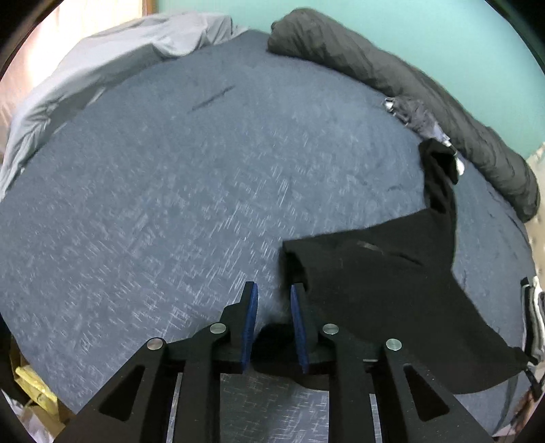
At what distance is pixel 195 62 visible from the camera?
0.47 meters

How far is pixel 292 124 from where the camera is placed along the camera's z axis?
1.270ft

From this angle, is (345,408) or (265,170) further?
(265,170)

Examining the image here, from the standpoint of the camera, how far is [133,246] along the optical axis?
0.21m

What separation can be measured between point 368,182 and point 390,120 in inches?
15.35

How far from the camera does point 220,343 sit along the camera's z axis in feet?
0.23

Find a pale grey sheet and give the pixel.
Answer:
[102, 58]

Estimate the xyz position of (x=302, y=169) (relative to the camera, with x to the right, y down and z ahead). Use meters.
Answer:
(0.048, -0.105, 0.327)

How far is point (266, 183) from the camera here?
0.29 meters

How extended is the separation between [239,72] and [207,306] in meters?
0.61

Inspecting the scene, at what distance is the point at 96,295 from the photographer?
6.71 inches

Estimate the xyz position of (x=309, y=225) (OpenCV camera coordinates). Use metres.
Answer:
(0.048, -0.013, 0.280)

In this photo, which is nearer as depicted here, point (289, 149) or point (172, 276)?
point (172, 276)

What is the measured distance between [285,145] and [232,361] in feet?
1.15

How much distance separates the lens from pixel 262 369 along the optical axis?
0.17 meters

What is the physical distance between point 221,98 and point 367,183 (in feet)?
1.17

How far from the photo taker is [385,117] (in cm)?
53.2

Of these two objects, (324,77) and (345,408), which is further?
(324,77)
